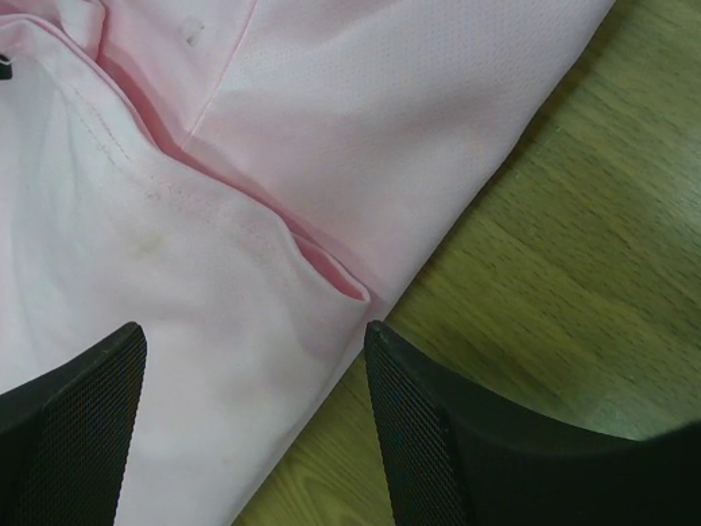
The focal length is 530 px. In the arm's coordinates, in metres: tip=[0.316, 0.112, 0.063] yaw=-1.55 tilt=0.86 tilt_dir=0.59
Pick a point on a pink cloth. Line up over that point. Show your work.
Pink cloth: at (240, 132)
Going straight down, the gripper lands at: (301, 310)
Gap right in the picture ~ -0.025 m
Gap up in the picture ~ 0.058 m
Picture right, in the arm's axes = (cos(yaw), sin(yaw)) = (cos(-1.55), sin(-1.55)) = (0.021, -1.000)
Picture up, in the arm's axes = (-sin(yaw), cos(yaw)) = (1.000, 0.021)
Move = gap right * picture right + gap up * picture up = -0.025 * (0.021, -1.000) + 0.058 * (1.000, 0.021) = (0.057, 0.026) m
Target = tip + move = (0.316, 0.112) + (0.057, 0.026) = (0.373, 0.138) m
Length of the move = sqrt(0.057**2 + 0.026**2) = 0.063 m
Lined up already (within 0.02 m)? 0.063 >= 0.02, so no
